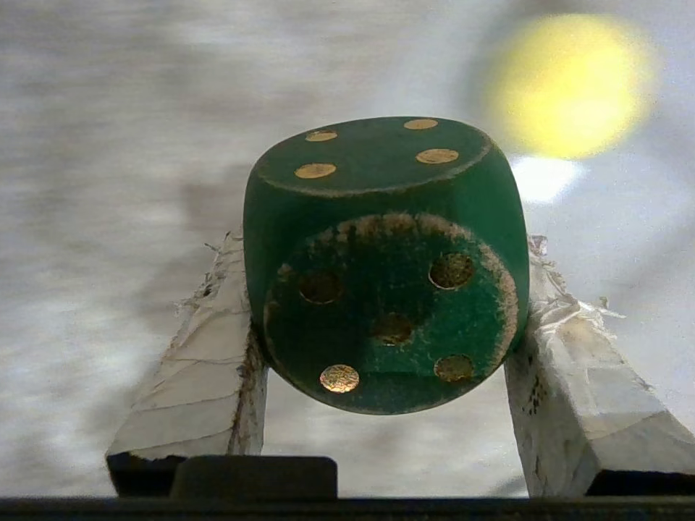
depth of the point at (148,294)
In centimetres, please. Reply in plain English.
The distance between the lens and the point at (148,294) is 27.8 centimetres.

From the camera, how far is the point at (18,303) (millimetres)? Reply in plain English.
The point at (18,303) sits 264 millimetres from the camera.

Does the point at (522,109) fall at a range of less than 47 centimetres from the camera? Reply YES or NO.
YES

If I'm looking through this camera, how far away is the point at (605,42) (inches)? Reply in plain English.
From where the picture was taken, the point at (605,42) is about 10.2 inches away.

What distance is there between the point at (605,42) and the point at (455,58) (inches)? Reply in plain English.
The distance from the point at (605,42) to the point at (455,58) is 3.4 inches.

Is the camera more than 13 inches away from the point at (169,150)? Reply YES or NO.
NO

